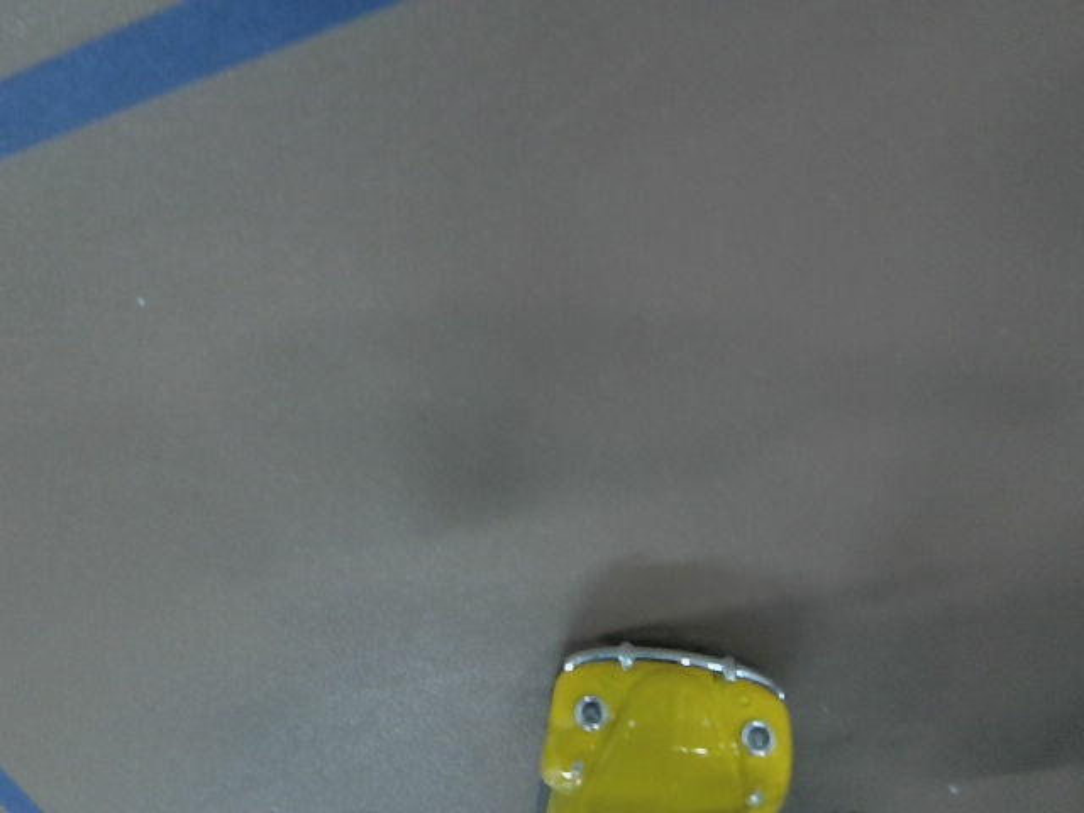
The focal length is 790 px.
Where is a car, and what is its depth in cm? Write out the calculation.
Location: (656, 729)
Opposite edges: (547, 728), (790, 728)
Span in the image = 790 - 547 = 243 px
Physical span: about 4.7 cm
Depth = focal length * physical span / span in the image = 790 * 4.7 / 243 = 15.3 cm
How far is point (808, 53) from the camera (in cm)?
11.0
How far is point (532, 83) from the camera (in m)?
0.11
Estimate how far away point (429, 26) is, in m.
0.11
